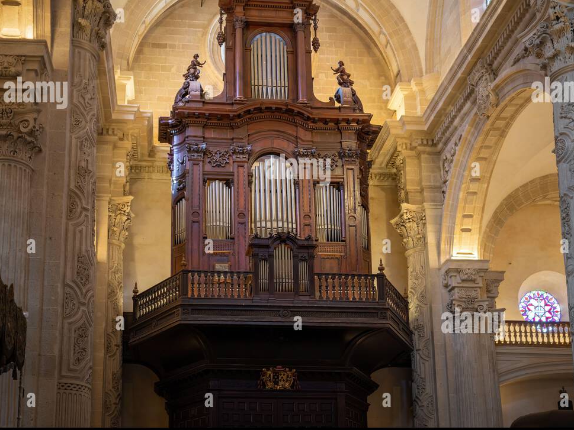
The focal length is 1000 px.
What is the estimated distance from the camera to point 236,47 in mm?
22749

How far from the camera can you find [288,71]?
2278 cm

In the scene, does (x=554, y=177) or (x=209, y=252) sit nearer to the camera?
(x=209, y=252)

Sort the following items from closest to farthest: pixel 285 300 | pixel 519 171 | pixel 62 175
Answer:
pixel 62 175, pixel 285 300, pixel 519 171

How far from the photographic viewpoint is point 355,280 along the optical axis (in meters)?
20.1

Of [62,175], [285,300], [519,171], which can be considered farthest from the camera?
[519,171]

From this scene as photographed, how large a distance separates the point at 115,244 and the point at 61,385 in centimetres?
998

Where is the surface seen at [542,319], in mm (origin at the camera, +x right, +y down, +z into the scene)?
(6778, 2777, 26459)

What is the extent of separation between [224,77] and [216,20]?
3748 millimetres

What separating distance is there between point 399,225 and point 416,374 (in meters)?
3.45

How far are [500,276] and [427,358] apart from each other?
7.80 ft

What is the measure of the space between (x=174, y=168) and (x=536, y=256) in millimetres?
10503

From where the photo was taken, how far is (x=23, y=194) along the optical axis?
1158 cm

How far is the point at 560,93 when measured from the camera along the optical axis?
1422 centimetres

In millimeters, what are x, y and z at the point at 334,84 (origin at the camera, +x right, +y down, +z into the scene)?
(1261, -3425, 26213)

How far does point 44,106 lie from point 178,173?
960cm

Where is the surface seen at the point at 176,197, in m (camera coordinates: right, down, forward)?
(-2.42, -0.38, 21.89)

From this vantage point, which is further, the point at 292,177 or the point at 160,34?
the point at 160,34

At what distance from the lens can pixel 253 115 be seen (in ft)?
71.5

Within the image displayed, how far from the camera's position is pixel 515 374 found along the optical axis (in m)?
22.9

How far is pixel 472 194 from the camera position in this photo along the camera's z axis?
21.3 metres

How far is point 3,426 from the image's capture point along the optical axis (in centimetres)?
1021

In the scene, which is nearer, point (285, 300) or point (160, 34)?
point (285, 300)
